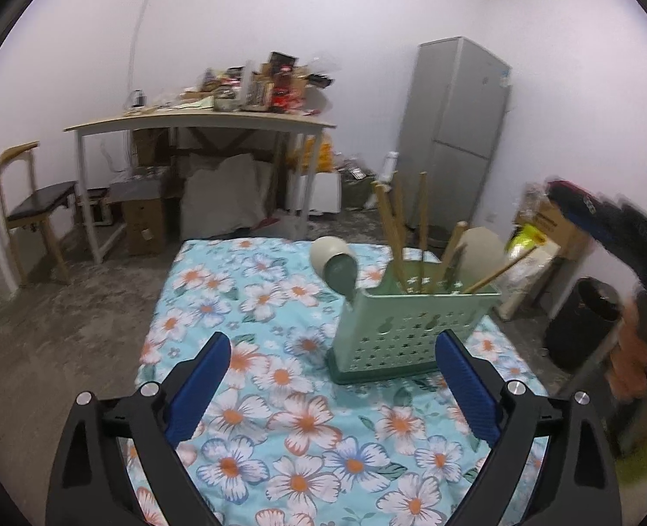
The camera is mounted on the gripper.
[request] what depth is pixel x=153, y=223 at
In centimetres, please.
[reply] About 114.1cm
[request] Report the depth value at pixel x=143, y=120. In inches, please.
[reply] About 29.2in
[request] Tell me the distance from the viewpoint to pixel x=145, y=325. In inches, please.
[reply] About 33.6in
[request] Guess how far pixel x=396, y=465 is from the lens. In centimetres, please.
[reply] About 21.1cm
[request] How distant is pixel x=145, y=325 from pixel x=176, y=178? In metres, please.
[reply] About 0.846m
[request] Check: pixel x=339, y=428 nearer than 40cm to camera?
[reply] Yes
